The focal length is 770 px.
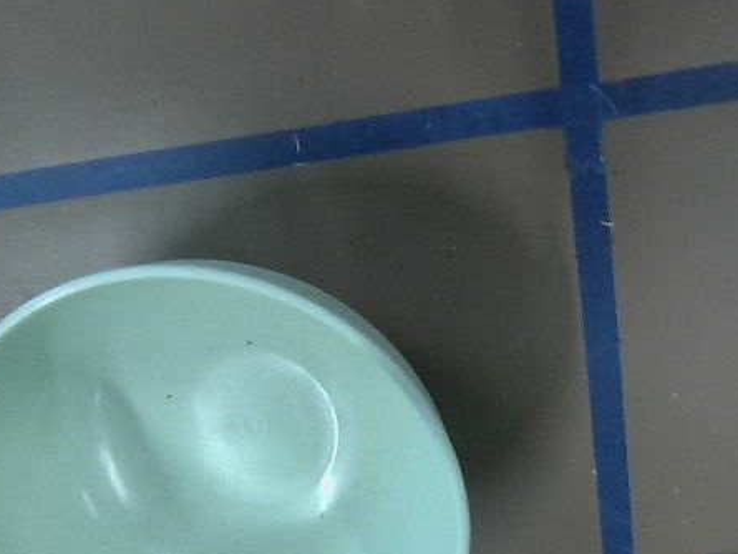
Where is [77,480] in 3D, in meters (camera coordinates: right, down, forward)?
(-0.088, 0.061, 0.235)

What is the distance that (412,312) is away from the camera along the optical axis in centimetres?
23.0

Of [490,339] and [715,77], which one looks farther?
[490,339]

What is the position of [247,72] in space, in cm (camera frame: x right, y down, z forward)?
(-3.3, -5.6, 21.5)

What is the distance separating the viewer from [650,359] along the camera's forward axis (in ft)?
0.739

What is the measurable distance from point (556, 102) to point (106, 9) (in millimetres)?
124

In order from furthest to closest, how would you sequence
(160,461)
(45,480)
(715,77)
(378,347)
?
(160,461)
(45,480)
(715,77)
(378,347)

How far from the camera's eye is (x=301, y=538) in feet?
0.806

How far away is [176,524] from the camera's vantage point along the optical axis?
0.249 meters

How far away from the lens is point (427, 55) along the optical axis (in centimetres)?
20.9

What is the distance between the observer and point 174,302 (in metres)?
0.221

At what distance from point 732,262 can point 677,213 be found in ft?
0.072

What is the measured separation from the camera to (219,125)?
8.68 inches

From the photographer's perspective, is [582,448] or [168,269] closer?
[168,269]

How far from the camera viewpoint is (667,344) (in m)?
0.223

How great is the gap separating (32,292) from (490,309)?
5.54 inches

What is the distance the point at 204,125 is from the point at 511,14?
0.293 feet

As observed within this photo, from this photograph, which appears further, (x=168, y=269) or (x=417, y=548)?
(x=417, y=548)

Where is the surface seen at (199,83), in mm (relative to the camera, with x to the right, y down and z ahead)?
(-47, -53, 218)

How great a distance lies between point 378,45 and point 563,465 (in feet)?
0.452

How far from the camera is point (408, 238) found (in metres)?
0.223

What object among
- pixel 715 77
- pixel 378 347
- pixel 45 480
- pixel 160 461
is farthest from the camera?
pixel 160 461

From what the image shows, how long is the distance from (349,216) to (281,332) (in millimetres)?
39
